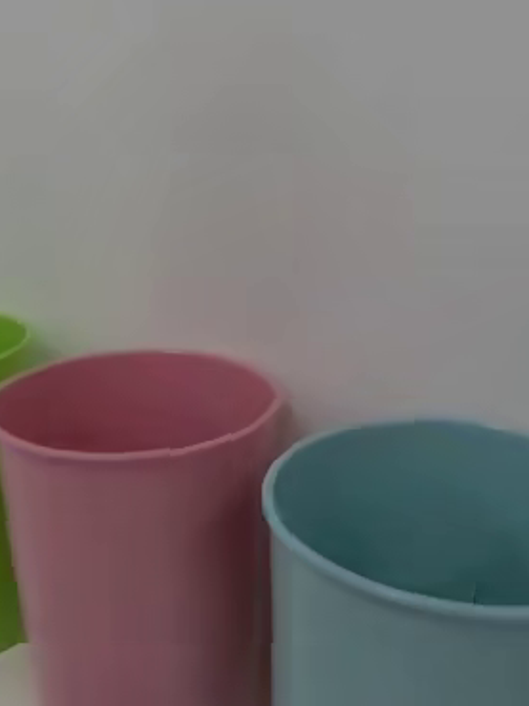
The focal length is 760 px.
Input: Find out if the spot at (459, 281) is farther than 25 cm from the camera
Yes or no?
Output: Yes
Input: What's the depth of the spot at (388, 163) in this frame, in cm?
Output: That's 39.4 cm.
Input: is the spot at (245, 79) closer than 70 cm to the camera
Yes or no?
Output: Yes
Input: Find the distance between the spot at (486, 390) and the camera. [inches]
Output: Approximately 15.5 in.
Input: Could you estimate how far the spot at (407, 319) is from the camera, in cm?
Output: It's roughly 40.9 cm from the lens.
